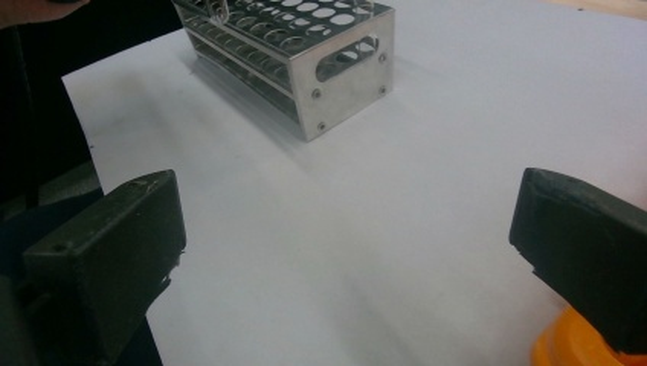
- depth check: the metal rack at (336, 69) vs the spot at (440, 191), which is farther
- the metal rack at (336, 69)
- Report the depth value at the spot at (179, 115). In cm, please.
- 33.6cm
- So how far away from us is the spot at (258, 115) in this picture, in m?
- 0.314m
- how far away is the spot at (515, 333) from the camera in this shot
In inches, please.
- 6.2in
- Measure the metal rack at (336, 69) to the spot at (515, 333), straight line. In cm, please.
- 20.5cm
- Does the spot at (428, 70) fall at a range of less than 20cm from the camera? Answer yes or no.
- no
